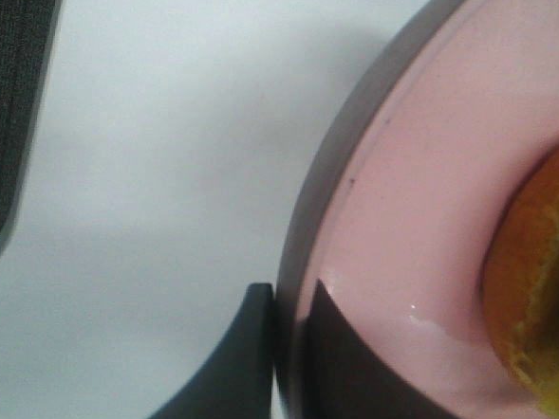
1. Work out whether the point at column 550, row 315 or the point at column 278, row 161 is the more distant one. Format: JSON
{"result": "point at column 278, row 161"}
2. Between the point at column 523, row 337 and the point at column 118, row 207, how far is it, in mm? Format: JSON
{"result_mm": 158}
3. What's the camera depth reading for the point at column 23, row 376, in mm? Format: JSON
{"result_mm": 209}
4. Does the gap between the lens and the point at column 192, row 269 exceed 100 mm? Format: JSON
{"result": true}
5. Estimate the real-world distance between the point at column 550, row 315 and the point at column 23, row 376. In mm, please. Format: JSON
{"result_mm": 205}
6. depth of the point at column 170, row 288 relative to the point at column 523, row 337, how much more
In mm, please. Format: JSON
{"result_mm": 101}
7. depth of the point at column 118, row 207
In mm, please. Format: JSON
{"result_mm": 204}
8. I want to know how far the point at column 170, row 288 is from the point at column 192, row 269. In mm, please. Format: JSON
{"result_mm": 14}
